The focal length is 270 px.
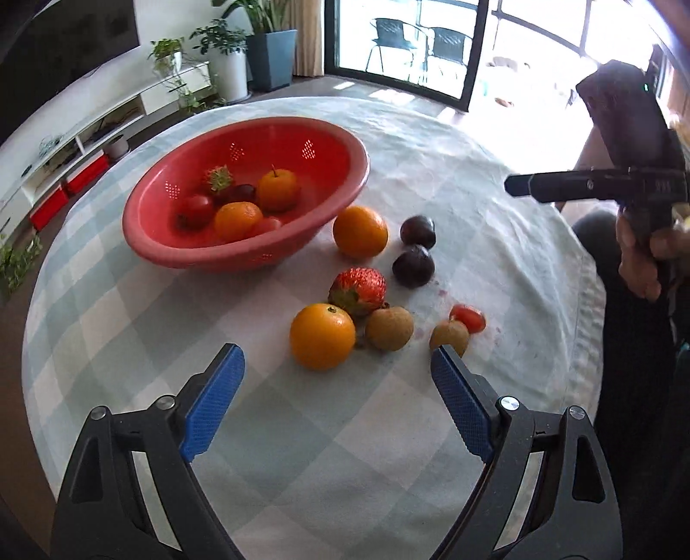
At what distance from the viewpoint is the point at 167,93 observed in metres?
1.173

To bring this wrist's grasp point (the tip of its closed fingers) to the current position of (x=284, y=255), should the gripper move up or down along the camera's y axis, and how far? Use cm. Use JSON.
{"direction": "up", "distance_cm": 4.9}

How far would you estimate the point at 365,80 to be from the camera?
2.018 meters

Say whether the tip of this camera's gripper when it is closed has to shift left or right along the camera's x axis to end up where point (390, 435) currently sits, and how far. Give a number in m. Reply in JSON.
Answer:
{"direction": "right", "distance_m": 0.030}

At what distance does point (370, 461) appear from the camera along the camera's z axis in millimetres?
121

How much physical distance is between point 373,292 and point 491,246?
138 mm

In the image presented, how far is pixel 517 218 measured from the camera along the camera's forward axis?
238mm

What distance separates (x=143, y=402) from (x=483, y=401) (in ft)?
0.623

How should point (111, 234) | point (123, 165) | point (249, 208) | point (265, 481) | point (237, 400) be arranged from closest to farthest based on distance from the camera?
point (265, 481), point (237, 400), point (249, 208), point (111, 234), point (123, 165)

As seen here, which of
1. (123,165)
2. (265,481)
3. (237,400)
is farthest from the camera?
(123,165)

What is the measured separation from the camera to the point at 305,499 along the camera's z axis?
107 mm

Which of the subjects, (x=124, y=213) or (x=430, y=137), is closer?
(x=124, y=213)

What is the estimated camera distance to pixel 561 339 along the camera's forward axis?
0.506 feet

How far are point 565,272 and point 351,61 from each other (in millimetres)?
2876

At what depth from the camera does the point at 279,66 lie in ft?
5.452

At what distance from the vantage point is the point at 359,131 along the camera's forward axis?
329 mm

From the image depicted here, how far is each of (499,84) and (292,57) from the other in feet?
7.384

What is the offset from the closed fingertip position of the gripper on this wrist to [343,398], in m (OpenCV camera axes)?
(0.004, 0.036, 0.013)

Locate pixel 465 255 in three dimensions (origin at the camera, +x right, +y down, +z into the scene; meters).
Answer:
(0.108, -0.018, 0.206)

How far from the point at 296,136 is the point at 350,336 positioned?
0.199 metres

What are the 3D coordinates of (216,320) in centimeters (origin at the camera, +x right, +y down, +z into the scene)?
(-8.3, 3.0, 16.9)

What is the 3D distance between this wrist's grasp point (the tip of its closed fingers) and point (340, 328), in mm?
11

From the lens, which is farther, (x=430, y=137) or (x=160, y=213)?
(x=430, y=137)

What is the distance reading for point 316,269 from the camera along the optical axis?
194mm

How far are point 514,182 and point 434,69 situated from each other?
248.9 centimetres

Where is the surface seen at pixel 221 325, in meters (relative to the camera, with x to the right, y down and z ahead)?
(-0.078, 0.033, 0.167)

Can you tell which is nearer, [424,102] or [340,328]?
[340,328]
